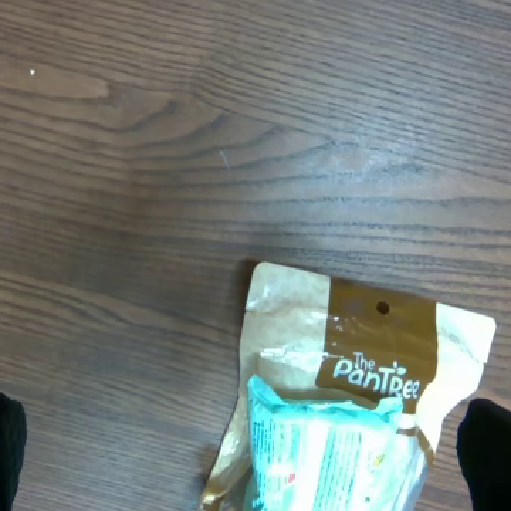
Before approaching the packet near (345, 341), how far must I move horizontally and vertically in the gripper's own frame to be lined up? The in-plane displacement from the gripper axis to the packet near (345, 341) amounts to 58 millimetres to the right and 75 millimetres down.
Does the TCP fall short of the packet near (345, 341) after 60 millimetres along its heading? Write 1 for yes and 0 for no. 1
